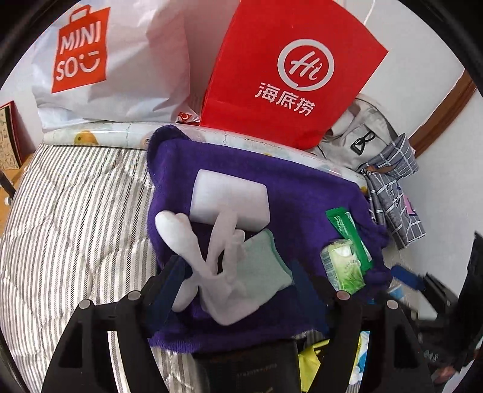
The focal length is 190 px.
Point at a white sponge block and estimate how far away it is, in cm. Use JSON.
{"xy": [217, 193], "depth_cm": 18.0}
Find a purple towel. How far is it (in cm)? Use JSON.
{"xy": [301, 193], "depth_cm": 27.0}
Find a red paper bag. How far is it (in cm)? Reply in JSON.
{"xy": [292, 64], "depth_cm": 18.3}
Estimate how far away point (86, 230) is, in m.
0.146
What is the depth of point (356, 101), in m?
0.261
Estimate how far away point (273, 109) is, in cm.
25.2
